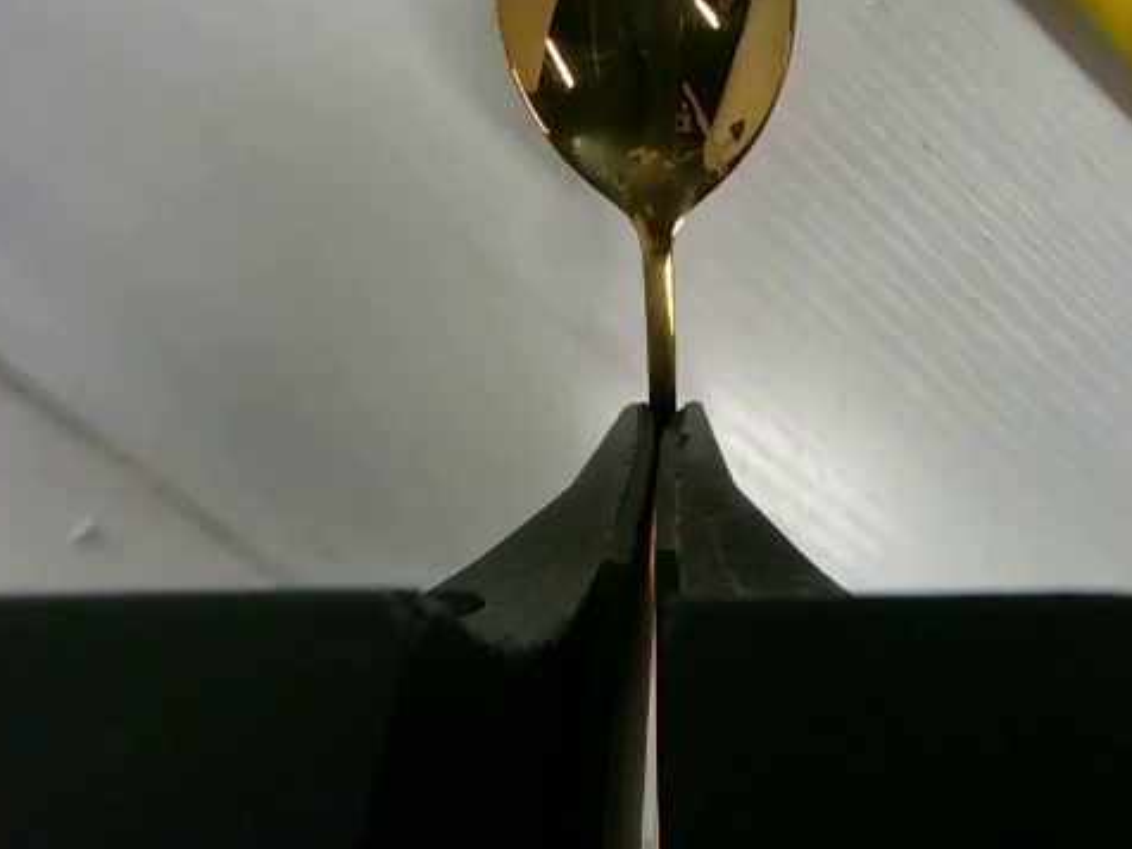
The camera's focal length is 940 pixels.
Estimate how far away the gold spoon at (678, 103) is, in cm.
12.5
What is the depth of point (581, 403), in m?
0.19
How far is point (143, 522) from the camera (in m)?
0.20
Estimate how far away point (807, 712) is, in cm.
3.1
